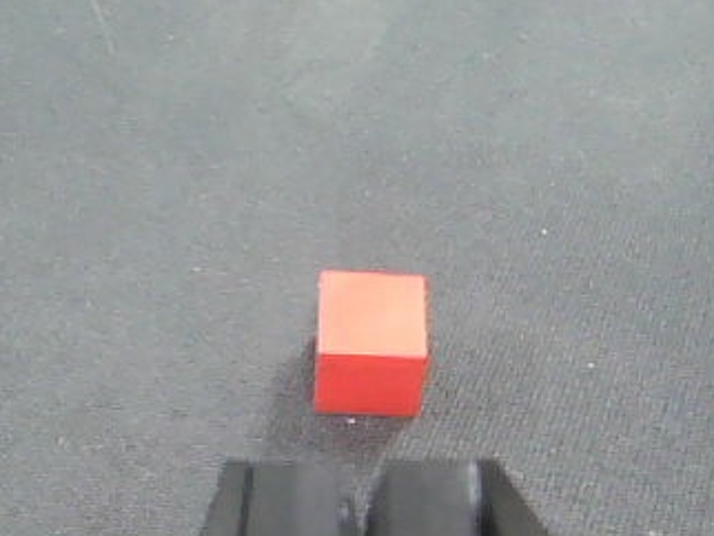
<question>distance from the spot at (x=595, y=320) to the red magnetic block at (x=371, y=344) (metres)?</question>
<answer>Around 0.10 m</answer>
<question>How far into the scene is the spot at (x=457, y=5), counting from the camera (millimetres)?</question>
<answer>Around 527 mm</answer>
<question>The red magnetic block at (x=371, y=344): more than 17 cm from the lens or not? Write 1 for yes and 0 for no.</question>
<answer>1</answer>
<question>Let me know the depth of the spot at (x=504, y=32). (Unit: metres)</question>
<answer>Around 0.52 m</answer>
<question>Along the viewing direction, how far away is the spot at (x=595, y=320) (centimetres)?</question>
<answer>Around 40 cm</answer>
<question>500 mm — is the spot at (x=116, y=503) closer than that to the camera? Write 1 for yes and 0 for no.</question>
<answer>1</answer>
